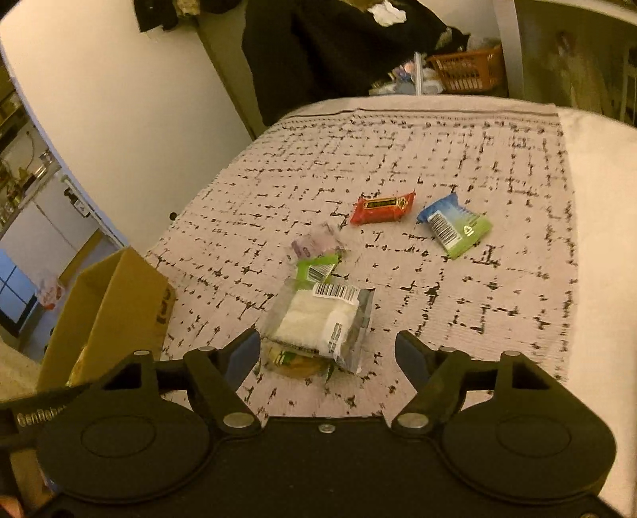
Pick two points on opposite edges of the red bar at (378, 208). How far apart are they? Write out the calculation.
Actual size ≈ 6.2 cm
Edges: (353, 211), (412, 206)
Size in the image = √((412 − 353)² + (211 − 206)²) = 59 px
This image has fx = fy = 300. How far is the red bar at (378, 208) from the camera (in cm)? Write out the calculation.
Distance = focal length × actual size / size in the image = 300 × 6.2 / 59 = 31.5 cm
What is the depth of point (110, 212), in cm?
107.7
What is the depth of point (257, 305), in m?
0.293
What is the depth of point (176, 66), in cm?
110.2
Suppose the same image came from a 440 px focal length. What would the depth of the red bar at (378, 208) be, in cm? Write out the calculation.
Distance = focal length × actual size / size in the image = 440 × 6.2 / 59 = 46.2 cm
